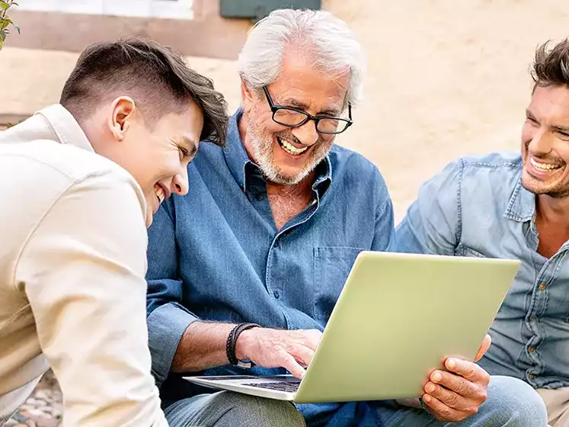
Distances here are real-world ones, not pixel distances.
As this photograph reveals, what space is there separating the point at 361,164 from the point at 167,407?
0.95 m

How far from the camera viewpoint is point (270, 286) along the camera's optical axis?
2.69m

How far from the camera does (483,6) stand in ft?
15.3

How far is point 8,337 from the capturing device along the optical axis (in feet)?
5.47

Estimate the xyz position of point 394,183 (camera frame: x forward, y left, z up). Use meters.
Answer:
(4.64, -0.52, 0.14)

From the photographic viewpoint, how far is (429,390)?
235 cm

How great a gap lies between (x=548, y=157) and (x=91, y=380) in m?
2.04

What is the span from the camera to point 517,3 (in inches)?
185

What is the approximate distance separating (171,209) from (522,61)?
2.61 m

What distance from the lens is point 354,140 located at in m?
4.60

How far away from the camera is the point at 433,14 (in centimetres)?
462

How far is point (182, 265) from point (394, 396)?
0.67 meters

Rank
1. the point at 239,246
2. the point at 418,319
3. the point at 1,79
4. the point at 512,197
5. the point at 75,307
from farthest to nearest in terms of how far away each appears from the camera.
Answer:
the point at 1,79
the point at 512,197
the point at 239,246
the point at 418,319
the point at 75,307

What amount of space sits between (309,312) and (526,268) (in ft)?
2.92

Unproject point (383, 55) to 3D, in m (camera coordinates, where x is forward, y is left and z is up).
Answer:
(4.60, -0.46, 0.73)

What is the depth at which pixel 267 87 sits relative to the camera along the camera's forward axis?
277cm

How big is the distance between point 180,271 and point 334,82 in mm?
674

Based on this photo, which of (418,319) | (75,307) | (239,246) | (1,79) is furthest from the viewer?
(1,79)

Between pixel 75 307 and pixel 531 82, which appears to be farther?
pixel 531 82

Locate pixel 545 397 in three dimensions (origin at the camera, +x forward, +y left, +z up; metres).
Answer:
(3.21, -0.84, -0.59)

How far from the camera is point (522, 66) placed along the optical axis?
4.72m

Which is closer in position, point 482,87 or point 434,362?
point 434,362

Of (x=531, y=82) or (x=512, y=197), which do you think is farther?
(x=531, y=82)
